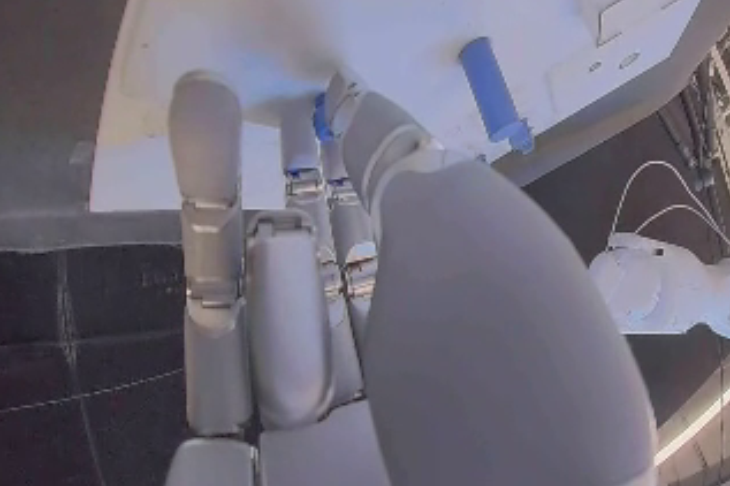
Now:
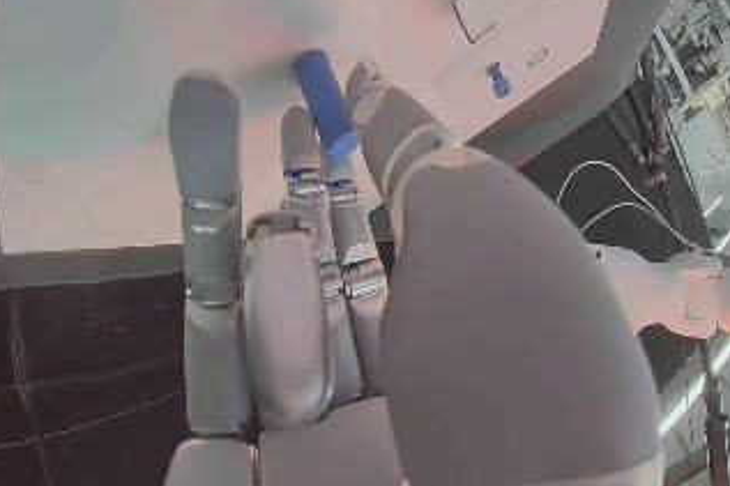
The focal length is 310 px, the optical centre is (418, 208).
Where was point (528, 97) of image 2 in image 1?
[604, 94]
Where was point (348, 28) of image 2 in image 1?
[504, 19]
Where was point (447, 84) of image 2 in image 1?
[554, 77]
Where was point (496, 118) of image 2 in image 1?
[576, 111]
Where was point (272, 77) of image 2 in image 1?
[429, 52]
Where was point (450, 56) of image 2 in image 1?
[565, 53]
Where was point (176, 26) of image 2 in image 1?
out of view
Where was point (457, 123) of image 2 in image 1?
[547, 113]
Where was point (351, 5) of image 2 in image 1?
out of view
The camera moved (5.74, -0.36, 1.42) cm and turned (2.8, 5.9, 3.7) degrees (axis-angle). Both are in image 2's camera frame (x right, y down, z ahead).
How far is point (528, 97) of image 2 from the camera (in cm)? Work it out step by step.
Match in image 1: (604, 94)
Lens distortion: too large to triangulate
Estimated depth: about 33.6 cm
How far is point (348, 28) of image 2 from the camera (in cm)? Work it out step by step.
Match in image 1: (504, 19)
Lens distortion: too large to triangulate
Estimated depth: about 13.7 cm
